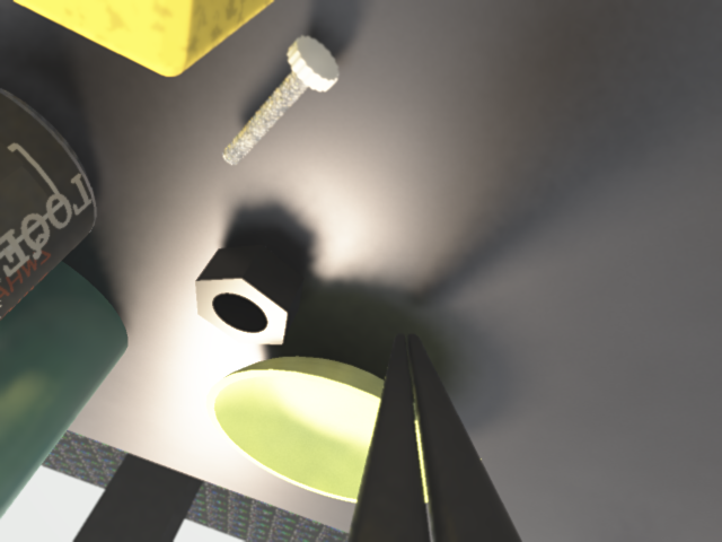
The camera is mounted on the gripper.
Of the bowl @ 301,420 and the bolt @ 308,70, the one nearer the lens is the bolt.
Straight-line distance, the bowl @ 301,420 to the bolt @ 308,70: 0.140 m.
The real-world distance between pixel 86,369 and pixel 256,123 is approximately 0.119 m.
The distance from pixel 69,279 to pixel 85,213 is 0.046 m.
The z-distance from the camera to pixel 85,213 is 0.128 m.
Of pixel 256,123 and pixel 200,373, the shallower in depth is pixel 256,123.
